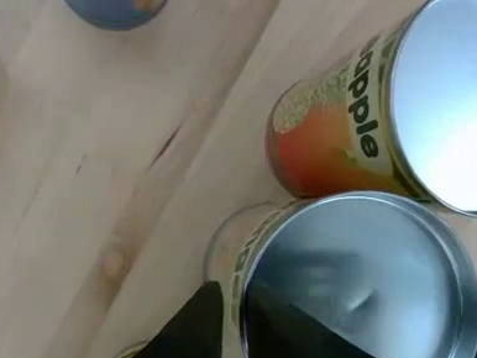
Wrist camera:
| side offset from the fingertips to the pineapple can located at (351,124) | Right: 4.0 centimetres |
| the silver lid located at (351,284) vertical alignment error from the gripper axis, hand camera | Up: 0.3 centimetres |
| the silver lid located at (351,284) side relative to gripper (left/right) | Right |
